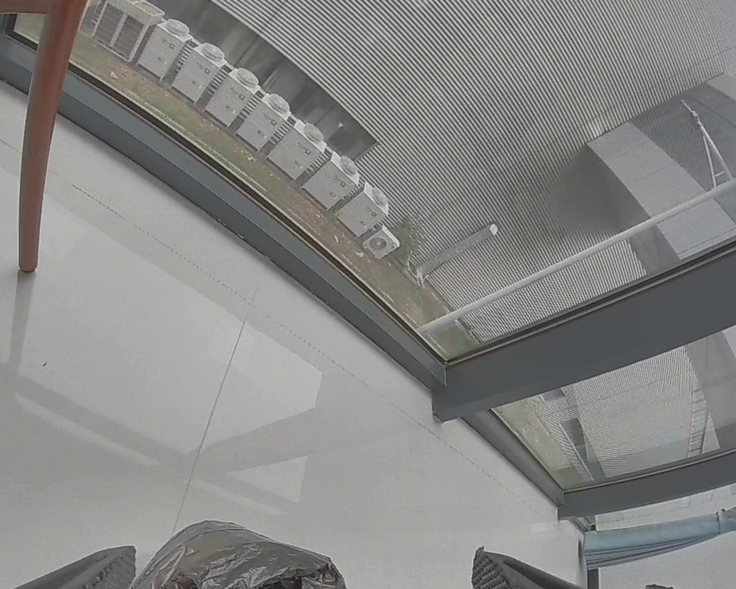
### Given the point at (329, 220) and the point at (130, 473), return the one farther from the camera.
the point at (329, 220)

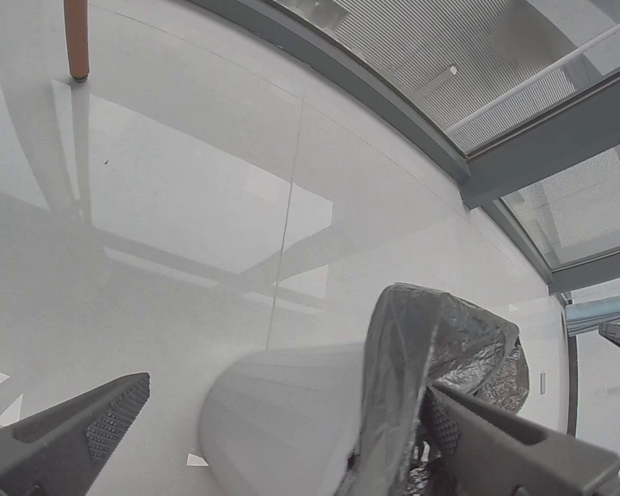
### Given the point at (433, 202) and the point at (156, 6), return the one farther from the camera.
the point at (433, 202)

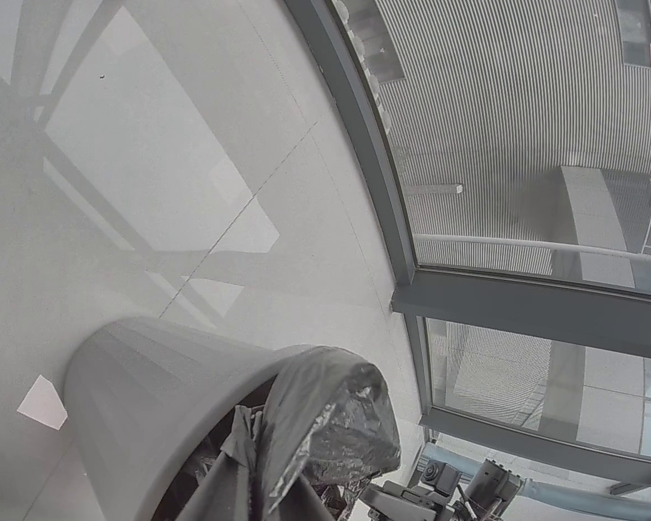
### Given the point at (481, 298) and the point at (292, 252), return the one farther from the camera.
the point at (481, 298)

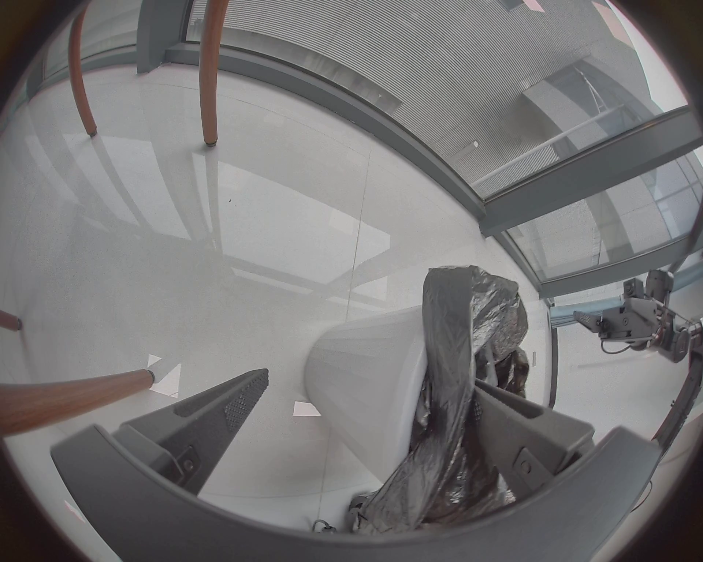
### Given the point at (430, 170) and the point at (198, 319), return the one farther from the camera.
the point at (430, 170)

